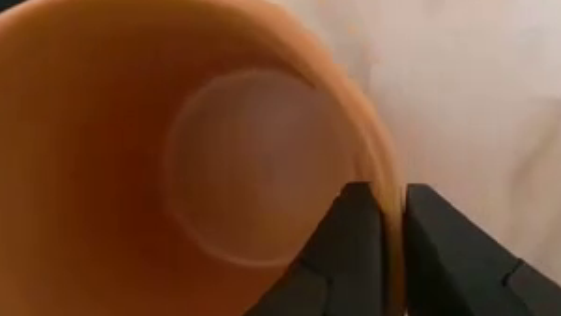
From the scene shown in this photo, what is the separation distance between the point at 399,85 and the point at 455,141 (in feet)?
0.079

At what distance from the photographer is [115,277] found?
14.2 cm

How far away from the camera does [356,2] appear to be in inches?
7.36

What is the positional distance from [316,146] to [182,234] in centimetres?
4.1

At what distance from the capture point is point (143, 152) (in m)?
0.153

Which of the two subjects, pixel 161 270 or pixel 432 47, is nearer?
pixel 161 270

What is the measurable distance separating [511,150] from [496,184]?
0.011 m

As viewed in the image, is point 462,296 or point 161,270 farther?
point 161,270

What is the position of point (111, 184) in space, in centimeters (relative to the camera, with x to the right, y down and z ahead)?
(-3.9, 0.6, 14.7)

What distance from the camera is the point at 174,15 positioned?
115mm

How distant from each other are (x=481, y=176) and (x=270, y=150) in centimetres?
6.5

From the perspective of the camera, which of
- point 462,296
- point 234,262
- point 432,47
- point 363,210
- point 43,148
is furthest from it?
point 432,47

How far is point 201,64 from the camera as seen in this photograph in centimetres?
14.3

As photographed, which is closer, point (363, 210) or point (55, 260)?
point (363, 210)

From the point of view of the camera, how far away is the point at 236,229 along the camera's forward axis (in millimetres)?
156

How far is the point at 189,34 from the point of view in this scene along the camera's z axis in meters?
0.126

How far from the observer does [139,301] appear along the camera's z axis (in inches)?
5.56

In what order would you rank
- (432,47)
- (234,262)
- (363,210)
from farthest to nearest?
(432,47) → (234,262) → (363,210)

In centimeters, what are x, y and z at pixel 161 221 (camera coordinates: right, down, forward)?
(-2.9, 1.5, 15.7)

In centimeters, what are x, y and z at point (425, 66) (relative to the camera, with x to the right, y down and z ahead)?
(4.4, -2.8, 17.9)

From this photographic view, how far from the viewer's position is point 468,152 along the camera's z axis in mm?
175

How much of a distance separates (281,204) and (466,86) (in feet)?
0.221

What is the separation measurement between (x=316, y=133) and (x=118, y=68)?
48 millimetres
